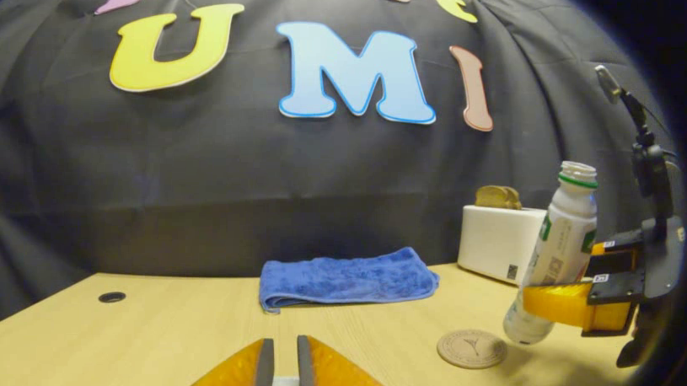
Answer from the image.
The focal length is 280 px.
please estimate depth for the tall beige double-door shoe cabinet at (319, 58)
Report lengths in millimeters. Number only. can't see any tall beige double-door shoe cabinet
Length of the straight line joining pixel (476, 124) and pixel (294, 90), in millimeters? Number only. 522
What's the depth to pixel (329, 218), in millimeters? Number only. 588
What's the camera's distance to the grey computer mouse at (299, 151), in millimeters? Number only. grey computer mouse not found
